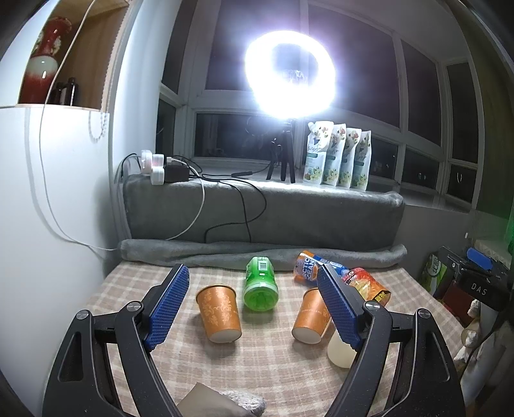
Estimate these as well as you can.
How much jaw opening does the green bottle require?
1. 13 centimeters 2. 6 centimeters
2
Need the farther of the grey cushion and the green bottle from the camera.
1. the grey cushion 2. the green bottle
1
